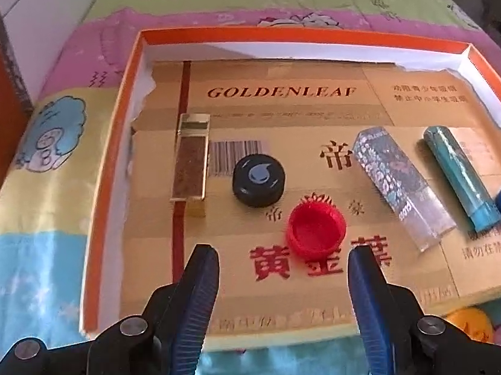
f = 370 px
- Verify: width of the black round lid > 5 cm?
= No.
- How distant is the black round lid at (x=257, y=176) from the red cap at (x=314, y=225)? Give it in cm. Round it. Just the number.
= 4
